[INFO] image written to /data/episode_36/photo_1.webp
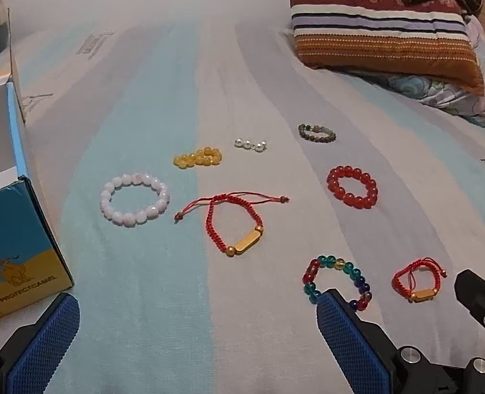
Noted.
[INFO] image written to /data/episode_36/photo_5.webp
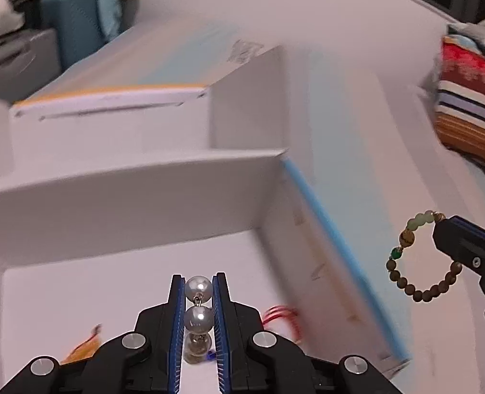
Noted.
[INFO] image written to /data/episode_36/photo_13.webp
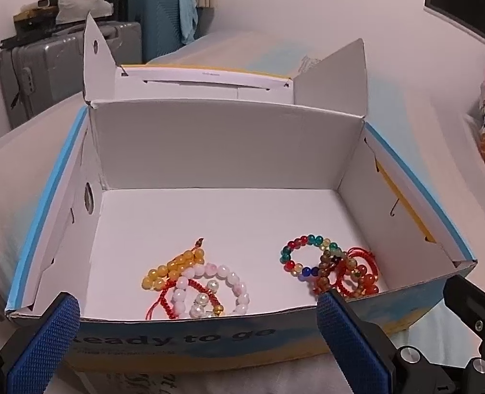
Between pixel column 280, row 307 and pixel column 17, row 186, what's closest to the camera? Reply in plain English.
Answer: It's pixel column 280, row 307.
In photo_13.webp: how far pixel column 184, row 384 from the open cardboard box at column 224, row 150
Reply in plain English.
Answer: I'd say 25.2 cm.
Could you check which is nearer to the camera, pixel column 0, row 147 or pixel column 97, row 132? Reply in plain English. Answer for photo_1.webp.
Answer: Pixel column 0, row 147 is closer to the camera.
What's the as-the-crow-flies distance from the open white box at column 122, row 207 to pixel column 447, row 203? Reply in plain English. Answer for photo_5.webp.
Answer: I'd say 65.8 cm.
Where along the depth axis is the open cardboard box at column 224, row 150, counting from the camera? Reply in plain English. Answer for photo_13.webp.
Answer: Looks like 34.2 cm.
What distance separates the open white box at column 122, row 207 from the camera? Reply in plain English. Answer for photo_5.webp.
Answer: About 26.8 cm from the camera.
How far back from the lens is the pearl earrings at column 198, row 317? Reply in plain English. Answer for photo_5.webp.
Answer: Somewhere near 10.6 cm.
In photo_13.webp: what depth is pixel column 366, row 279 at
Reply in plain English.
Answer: The camera is 29.0 cm from pixel column 366, row 279.
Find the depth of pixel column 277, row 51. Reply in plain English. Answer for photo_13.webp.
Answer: It's 109.1 cm away.
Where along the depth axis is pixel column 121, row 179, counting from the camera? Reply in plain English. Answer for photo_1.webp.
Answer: Maybe 30.4 cm.
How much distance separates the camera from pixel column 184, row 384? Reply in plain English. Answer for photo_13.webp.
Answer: Roughly 21.7 cm from the viewpoint.
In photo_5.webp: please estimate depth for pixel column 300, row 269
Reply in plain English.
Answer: Its depth is about 29.5 cm.
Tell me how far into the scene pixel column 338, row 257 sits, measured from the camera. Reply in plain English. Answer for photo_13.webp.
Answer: It's 29.7 cm away.
